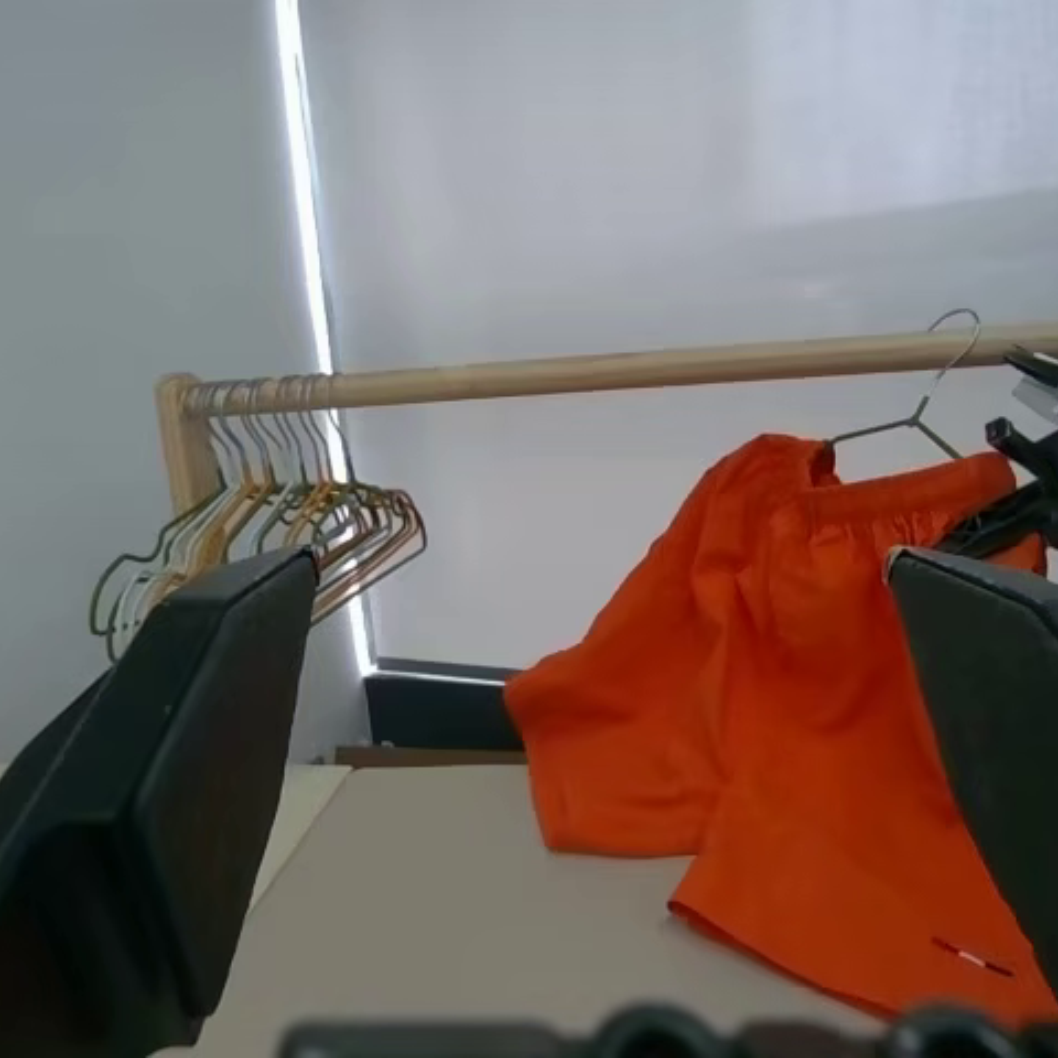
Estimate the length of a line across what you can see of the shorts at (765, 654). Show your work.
Physical span ≈ 34.1 cm
Opposite edges: (748, 443), (792, 974)
Span in the image = √((792 - 748)² + (974 - 443)²) = 533 px
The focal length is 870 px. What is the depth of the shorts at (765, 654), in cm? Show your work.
Distance = focal length × physical span / span in the image = 870 × 34.1 / 533 = 55.7 cm
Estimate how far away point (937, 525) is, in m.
0.516
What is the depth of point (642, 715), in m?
0.661
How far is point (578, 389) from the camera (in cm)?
68.8
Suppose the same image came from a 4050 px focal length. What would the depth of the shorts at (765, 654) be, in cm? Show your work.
Distance = focal length × physical span / span in the image = 4050 × 34.1 / 533 = 259.1 cm
